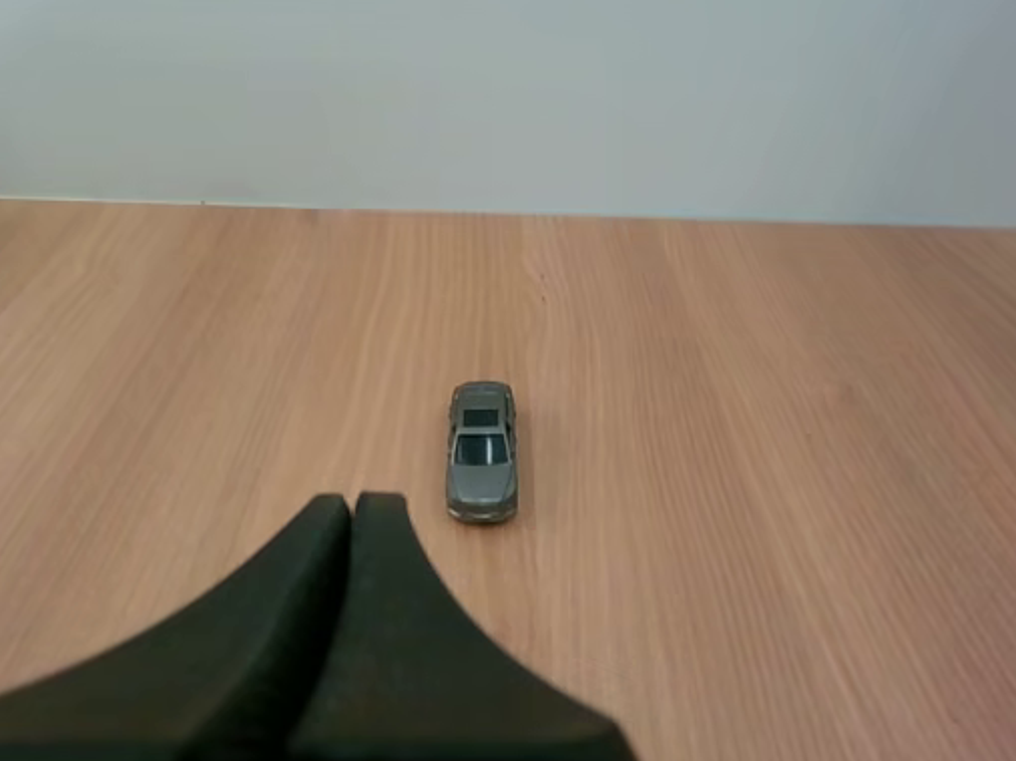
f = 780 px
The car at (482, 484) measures 1.0 inches across.
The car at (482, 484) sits 11.0 inches from the camera.
